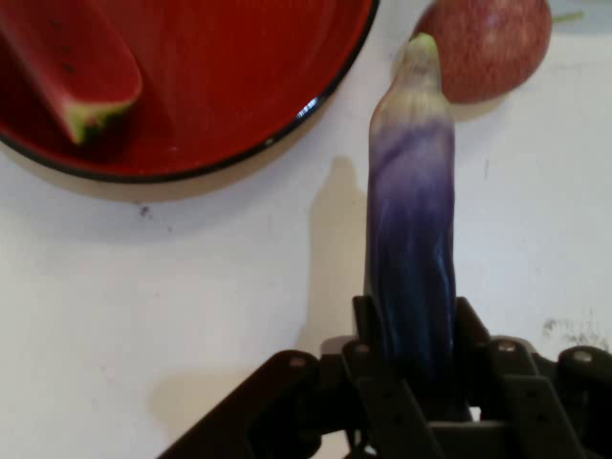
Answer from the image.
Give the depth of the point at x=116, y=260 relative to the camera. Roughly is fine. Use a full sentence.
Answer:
The estimated depth of the point at x=116, y=260 from the camera is 31 centimeters.
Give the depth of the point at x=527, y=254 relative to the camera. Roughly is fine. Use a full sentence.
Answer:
The estimated depth of the point at x=527, y=254 from the camera is 30 centimeters.
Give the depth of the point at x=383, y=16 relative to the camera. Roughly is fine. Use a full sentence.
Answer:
The estimated depth of the point at x=383, y=16 from the camera is 32 centimeters.
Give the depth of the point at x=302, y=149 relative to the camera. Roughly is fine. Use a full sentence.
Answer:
The estimated depth of the point at x=302, y=149 from the camera is 32 centimeters.
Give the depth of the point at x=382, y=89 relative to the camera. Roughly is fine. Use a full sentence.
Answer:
The estimated depth of the point at x=382, y=89 from the camera is 32 centimeters.
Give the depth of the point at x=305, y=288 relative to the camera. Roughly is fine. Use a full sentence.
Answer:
The estimated depth of the point at x=305, y=288 from the camera is 31 centimeters.
